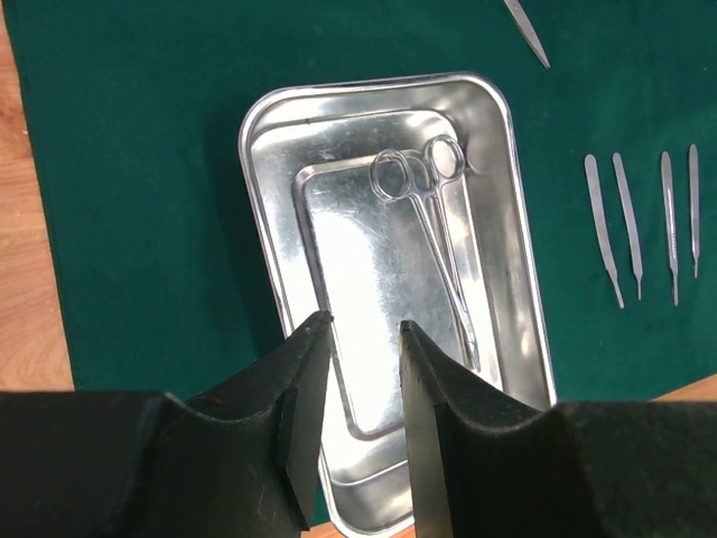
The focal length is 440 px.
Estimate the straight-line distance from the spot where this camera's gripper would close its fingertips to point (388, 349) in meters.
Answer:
0.14

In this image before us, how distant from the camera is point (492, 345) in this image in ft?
1.03

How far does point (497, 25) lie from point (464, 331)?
0.21 metres

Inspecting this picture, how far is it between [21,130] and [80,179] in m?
0.03

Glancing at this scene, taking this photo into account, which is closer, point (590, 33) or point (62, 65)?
point (62, 65)

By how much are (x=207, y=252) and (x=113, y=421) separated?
0.21m

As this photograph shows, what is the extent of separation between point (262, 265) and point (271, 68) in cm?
11.1

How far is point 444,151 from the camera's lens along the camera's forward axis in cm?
29.1

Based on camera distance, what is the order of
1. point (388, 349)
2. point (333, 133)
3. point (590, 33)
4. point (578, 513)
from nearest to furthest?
point (578, 513) < point (333, 133) < point (388, 349) < point (590, 33)

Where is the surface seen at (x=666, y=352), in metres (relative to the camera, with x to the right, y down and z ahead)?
(0.270, 0.071, 0.387)

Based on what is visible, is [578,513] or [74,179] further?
[74,179]

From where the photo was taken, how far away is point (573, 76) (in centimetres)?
33.3

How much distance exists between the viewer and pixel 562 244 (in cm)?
33.5

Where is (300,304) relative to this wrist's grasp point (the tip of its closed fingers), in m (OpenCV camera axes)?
(-0.037, 0.000, 0.108)

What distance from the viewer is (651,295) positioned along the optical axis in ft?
1.24

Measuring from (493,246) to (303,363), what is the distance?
0.23m

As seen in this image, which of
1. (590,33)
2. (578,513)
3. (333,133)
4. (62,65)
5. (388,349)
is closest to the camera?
(578,513)

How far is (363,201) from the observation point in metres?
0.27

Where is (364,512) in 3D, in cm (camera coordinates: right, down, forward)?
(0.0, 13.7, 24.8)

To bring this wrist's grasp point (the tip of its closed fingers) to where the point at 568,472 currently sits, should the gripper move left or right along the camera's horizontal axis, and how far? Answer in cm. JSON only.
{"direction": "right", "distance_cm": 1.6}

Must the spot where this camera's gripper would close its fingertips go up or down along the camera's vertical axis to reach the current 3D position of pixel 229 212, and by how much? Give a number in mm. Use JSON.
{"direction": "up", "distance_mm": 52}

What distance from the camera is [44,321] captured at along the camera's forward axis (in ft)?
0.69

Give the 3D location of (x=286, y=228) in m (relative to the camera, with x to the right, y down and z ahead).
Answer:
(-0.045, -0.026, 0.252)

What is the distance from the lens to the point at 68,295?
0.21 meters

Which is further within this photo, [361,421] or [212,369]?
[361,421]

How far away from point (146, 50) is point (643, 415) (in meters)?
0.26

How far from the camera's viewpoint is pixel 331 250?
26.3 centimetres
